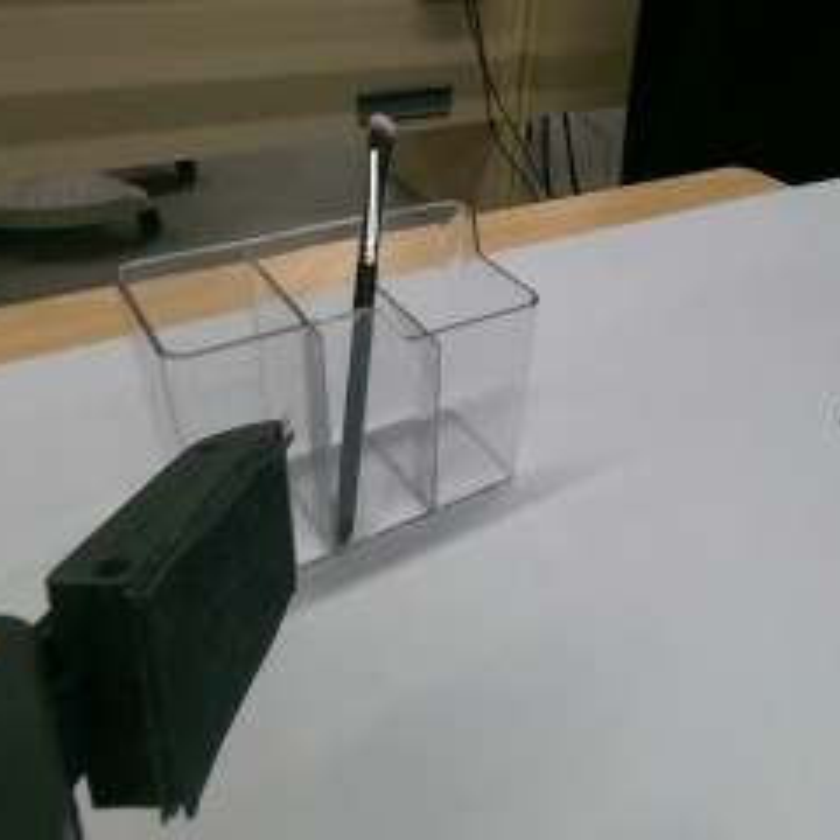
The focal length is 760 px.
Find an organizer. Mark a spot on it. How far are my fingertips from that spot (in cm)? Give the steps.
Where the fingertips would meet: at (562, 470), depth ≈ 11.4 cm
Organizer: at (243, 306), depth ≈ 25.9 cm
Forward = object depth − fingertip depth = 25.9 − 11.4 = 14.5 cm
Right of the fingertips ≈ -9.7 cm
Down from the fingertips ≈ -4.6 cm
Distance = √(forward² + right² + down²) = √(14.5² + (-9.7)² + (-4.6)²) = 18.0 cm
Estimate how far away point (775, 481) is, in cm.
33.3
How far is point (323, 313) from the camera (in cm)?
27.8
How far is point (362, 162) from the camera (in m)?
2.279
